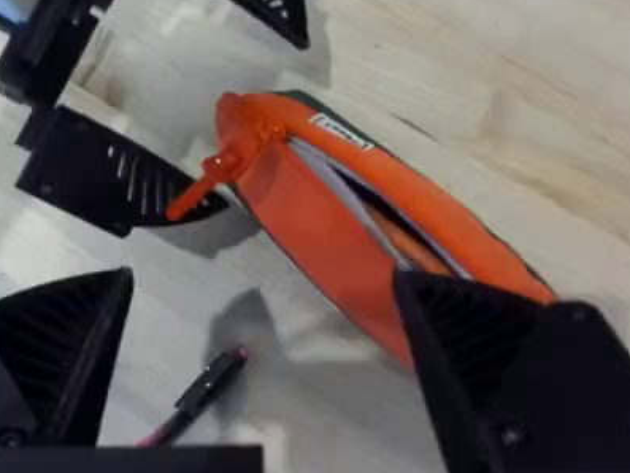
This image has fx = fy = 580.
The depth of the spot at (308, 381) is 36.1 cm.
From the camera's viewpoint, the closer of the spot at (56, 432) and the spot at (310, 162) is the spot at (56, 432).
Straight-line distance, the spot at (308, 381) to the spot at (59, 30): 24.3 cm.
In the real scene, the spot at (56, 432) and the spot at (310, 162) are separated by 19.3 cm, point to point.
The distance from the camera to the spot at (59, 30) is 21.3 cm.
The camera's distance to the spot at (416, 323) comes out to 16.2 cm.
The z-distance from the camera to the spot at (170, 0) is 39.6 cm.
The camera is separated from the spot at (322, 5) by 38.8 cm.
